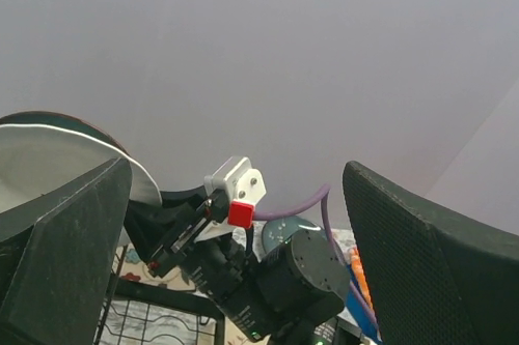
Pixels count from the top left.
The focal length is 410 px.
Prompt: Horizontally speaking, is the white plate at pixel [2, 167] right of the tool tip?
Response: Nope

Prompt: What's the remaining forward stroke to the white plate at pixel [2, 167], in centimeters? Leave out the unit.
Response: 13.5

